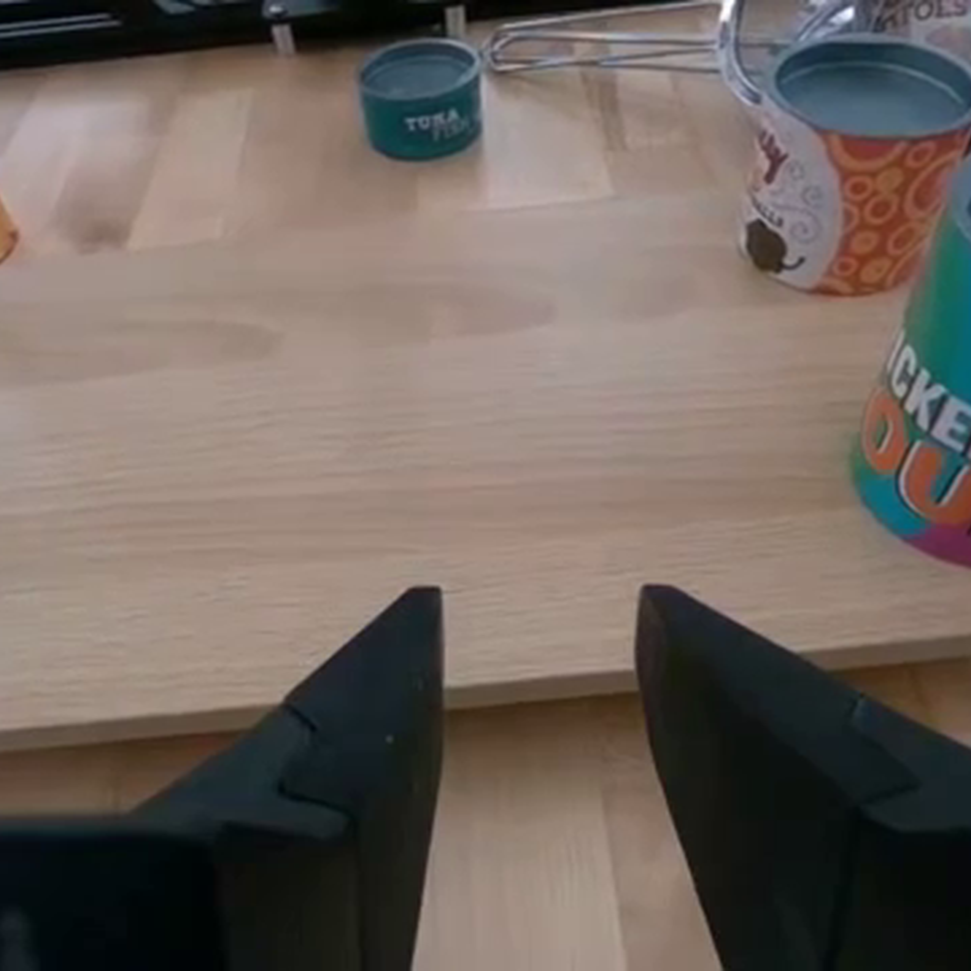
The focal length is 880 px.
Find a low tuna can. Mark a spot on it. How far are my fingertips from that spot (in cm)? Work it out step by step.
Where the fingertips would meet: pixel (556, 639), depth ≈ 10.9 cm
Low tuna can: pixel (422, 98), depth ≈ 42.8 cm
Forward = object depth − fingertip depth = 42.8 − 10.9 = 31.9 cm
Right of the fingertips ≈ -3.5 cm
Down from the fingertips ≈ -21.0 cm
Distance = √(forward² + right² + down²) = √(31.9² + (-3.5)² + (-21.0)²) = 38.4 cm
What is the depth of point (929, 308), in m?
0.197
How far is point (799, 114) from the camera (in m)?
0.261
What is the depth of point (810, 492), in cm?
24.7
